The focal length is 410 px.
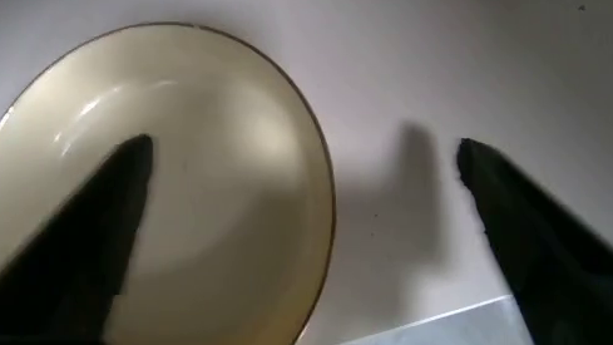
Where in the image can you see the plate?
(149, 185)

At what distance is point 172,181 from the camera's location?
0.165 meters

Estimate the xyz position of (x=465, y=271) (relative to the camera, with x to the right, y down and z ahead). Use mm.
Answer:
(51, 32, 137)

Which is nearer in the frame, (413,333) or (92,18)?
(413,333)

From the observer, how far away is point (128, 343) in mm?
151

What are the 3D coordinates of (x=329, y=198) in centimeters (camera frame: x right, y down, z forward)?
(0.8, 0.9, 14.7)

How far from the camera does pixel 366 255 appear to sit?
14.5cm

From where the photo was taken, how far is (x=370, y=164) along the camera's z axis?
0.150 m

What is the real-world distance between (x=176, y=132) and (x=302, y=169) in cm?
5.6

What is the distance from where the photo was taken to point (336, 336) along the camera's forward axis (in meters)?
0.141

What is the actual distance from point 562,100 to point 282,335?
4.80 inches

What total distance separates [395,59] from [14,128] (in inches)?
6.03

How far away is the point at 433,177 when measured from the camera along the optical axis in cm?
14.5

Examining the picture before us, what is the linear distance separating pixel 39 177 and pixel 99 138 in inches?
1.13

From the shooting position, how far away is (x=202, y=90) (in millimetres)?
164

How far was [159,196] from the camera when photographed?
165 mm
